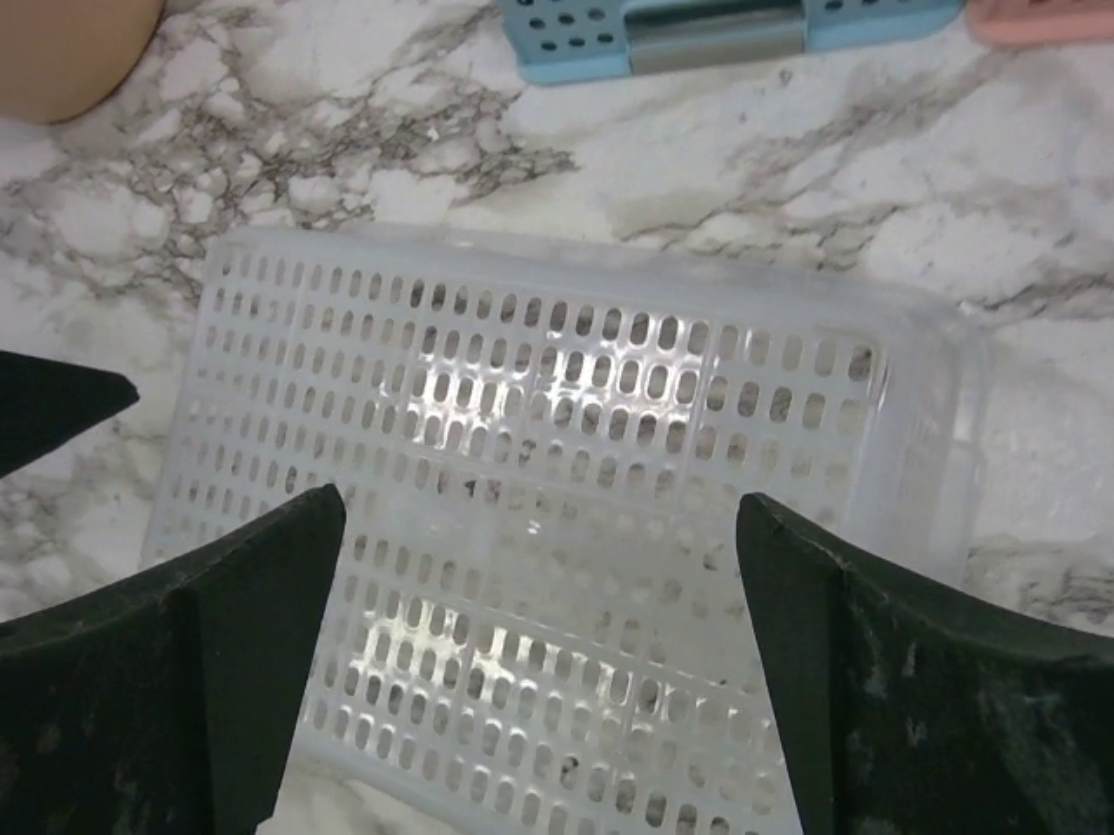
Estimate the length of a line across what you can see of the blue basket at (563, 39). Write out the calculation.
True size ≈ 17.3 cm
Edge pixels: (510, 41), (881, 41)
Size in pixels = 881 - 510 = 371 px
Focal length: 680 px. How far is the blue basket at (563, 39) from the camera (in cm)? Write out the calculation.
Depth = focal length · true size / size in pixels = 680 · 17.3 / 371 = 31.7 cm
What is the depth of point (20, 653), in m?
0.067
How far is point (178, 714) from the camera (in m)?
0.089
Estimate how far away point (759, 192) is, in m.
0.311
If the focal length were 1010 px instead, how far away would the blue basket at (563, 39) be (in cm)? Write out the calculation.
Depth = focal length · true size / size in pixels = 1010 · 17.3 / 371 = 47.1 cm
